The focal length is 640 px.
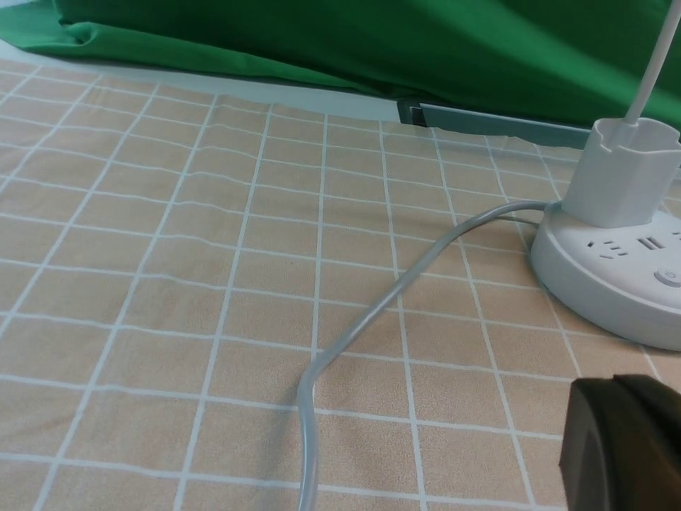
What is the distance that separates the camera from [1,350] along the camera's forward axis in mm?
293

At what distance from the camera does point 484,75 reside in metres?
0.588

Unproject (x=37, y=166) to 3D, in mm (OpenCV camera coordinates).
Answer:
(-190, -56, 416)

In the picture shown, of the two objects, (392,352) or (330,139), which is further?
(330,139)

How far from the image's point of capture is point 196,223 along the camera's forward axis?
393mm

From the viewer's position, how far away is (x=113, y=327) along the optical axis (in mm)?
314

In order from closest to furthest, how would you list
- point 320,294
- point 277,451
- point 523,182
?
point 277,451, point 320,294, point 523,182

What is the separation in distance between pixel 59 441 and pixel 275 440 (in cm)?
8.5

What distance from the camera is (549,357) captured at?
0.344 meters

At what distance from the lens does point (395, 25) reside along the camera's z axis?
1.835 ft

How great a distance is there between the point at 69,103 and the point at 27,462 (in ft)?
1.041

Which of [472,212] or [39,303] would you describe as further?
[472,212]

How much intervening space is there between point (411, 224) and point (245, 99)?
0.681ft

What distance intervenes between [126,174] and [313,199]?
122 mm

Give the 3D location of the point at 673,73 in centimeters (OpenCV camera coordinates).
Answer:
(31.9, -17.5, 60.5)

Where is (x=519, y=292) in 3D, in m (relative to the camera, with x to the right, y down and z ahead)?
(0.110, 0.022, 0.389)

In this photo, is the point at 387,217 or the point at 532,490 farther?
the point at 387,217

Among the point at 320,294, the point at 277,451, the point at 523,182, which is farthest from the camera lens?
the point at 523,182

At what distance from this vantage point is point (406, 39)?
568mm

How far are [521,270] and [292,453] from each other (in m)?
0.207

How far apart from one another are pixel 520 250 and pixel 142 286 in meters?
0.241

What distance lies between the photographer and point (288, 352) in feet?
1.042

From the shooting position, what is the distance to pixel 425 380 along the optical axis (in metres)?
0.315
